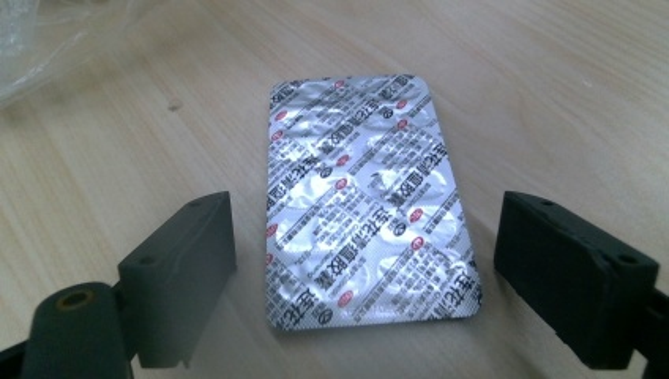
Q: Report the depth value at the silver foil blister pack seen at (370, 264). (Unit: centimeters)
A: 9.8 centimeters.
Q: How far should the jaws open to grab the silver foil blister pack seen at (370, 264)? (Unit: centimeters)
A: 5.9 centimeters.
